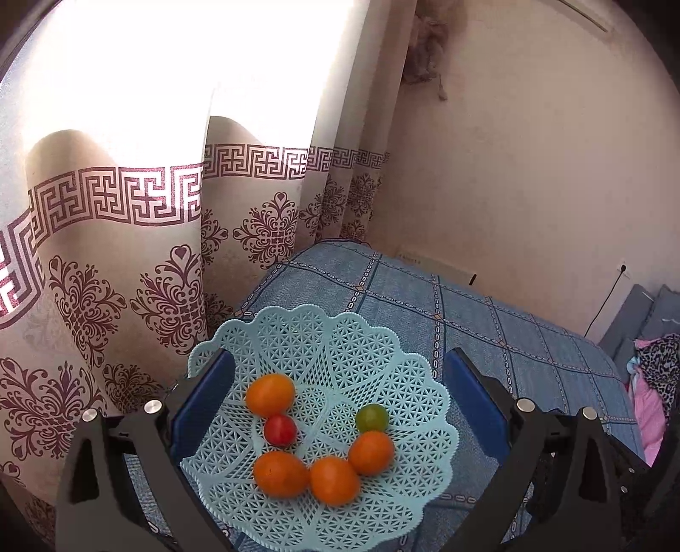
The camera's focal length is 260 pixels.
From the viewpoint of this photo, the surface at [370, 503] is 141 mm away.
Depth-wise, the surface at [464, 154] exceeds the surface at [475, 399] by 886 mm.
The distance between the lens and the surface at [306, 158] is 375 mm.
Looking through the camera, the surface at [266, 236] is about 408 mm away.
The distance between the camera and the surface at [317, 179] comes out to 499 mm.
